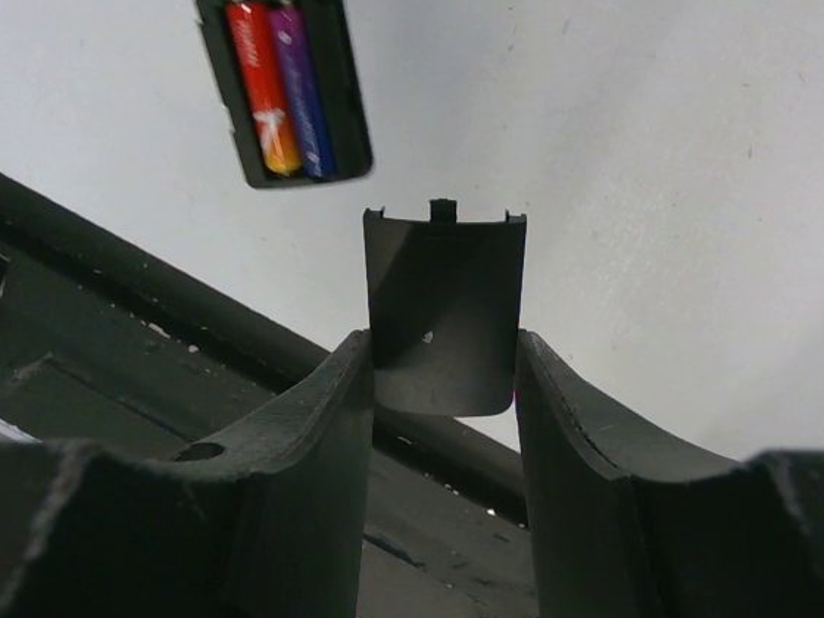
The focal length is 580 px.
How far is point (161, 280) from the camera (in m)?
0.361
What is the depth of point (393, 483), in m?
0.360
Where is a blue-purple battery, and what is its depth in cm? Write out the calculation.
Location: (286, 18)
Opposite edges: (282, 3), (322, 177)
Size in the image = √((322 - 282)² + (177 - 3)²) = 179 px
Actual size ≈ 4.4 cm
Distance = focal length · actual size / size in the image = 580 · 4.4 / 179 = 14.3 cm
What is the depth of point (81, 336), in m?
0.367
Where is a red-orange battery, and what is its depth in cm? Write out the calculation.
Location: (249, 28)
Opposite edges: (244, 2), (288, 173)
Size in the image = √((288 - 244)² + (173 - 2)²) = 177 px
Actual size ≈ 4.3 cm
Distance = focal length · actual size / size in the image = 580 · 4.3 / 177 = 14.1 cm
